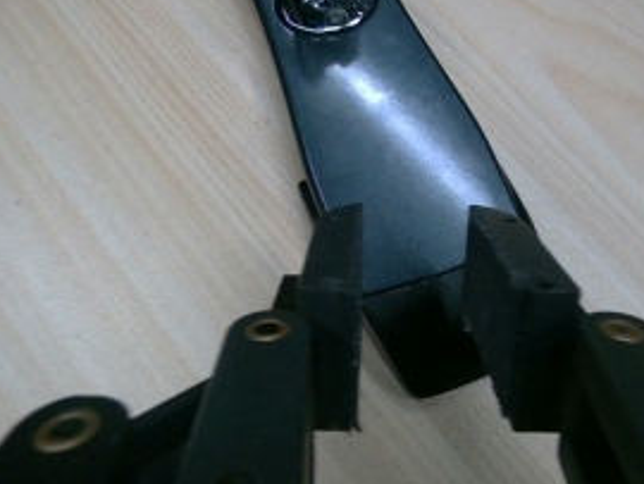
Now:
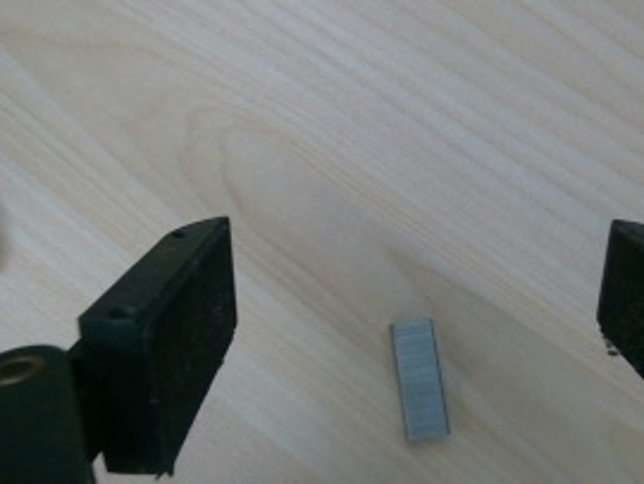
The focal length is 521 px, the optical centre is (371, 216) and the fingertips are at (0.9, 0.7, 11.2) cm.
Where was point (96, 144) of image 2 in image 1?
out of view
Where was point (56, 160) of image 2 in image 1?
[617, 224]
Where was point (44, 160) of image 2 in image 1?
[603, 221]
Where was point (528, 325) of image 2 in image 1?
out of view
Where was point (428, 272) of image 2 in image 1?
out of view
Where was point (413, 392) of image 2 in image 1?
out of view
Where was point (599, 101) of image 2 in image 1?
out of view
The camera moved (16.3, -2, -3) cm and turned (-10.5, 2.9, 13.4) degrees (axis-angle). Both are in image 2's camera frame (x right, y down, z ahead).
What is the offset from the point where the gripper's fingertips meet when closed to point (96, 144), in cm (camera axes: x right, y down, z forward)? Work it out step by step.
In image 1: out of view, so can't triangulate
Depth ≈ 17.5 cm
Right of the camera = (x − centre x) × depth ÷ focal length = (96 − 371) × 17.5 ÷ 521 = -9.2 cm
Down from the camera = (y − centre y) × depth ÷ focal length = (144 − 216) × 17.5 ÷ 521 = -2.4 cm
Offset = (right, down, depth) − fingertips = (-9.2, -2.4, 17.5) − (0.9, 0.7, 11.2) = (-10.1, -3.1, 6.3) cm
Between the fingers? no
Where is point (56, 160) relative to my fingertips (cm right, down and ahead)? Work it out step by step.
In image 1: (617, 224)
Lens distortion: small
With the camera's turn undone = (617, 224) rotated by (10.5, -2.9, -13.4) degrees = (575, 75)
Disparity in x = 575 − 56 = 519 px
Pixels from centre = 575 − 371 = 204 px
Depth = (focal length × move right − pixels from centre × move ahead) ÷ disparity = (521 × 16.3 − 204 × (-3)) ÷ 519 = (8492.3 − (-612)) ÷ 519 = 9104.3 ÷ 519 = 17.5 cm
Right of the camera = (x − centre x) × depth ÷ focal length = (56 − 371) × 17.5 ÷ 521 = -10.6 cm
Down from the camera = (y − centre y) × depth ÷ focal length = (160 − 216) × 17.5 ÷ 521 = -1.9 cm
Offset = (right, down, depth) − fingertips = (-10.6, -1.9, 17.5) − (0.9, 0.7, 11.2) = (-11.5, -2.6, 6.3) cm
Between the fingers? no
